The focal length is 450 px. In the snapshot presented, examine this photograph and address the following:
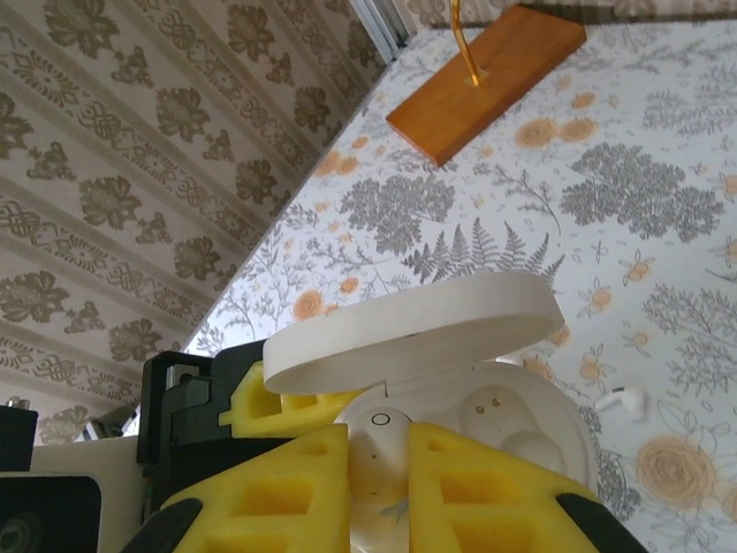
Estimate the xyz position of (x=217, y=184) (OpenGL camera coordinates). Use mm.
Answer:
(-216, 127, -627)

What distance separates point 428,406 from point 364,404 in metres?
0.016

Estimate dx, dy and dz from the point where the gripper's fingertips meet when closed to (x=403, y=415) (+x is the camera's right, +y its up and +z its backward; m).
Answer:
(0.006, 0.005, -0.005)

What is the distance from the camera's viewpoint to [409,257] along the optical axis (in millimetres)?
470

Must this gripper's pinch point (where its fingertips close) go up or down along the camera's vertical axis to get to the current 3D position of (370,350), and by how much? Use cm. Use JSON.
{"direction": "up", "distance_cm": 2.3}

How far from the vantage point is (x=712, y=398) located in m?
0.287

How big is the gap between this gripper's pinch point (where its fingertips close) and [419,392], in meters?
0.016

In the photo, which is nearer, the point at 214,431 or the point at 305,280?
the point at 214,431

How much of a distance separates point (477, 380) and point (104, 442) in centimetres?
10.9

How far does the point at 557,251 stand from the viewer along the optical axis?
0.390 meters

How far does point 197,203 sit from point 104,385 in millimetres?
281

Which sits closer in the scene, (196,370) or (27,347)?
(196,370)

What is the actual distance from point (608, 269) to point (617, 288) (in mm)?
19

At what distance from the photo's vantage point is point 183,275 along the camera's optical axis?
2.096 ft

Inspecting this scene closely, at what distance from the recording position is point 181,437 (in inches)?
4.95

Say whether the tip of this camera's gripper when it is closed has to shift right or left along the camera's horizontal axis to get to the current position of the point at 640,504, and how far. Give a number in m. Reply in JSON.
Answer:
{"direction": "right", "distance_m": 0.168}

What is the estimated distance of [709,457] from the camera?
0.899 feet

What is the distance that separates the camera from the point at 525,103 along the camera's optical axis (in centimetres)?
49.2

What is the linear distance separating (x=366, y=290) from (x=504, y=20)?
1.245 ft

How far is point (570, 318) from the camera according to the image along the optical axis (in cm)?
35.7

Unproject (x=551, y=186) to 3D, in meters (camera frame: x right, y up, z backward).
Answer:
(0.170, 0.085, -0.425)

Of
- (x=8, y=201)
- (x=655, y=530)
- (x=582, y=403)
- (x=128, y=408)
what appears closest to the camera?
(x=655, y=530)

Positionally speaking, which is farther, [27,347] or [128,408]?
[128,408]

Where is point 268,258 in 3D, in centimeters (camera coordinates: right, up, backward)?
(-13.4, 2.3, -58.7)

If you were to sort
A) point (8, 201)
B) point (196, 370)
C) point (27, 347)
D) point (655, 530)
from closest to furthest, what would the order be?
point (196, 370)
point (655, 530)
point (8, 201)
point (27, 347)

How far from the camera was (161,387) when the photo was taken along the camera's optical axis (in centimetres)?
14.4

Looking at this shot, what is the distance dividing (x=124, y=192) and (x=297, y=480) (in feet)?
1.899
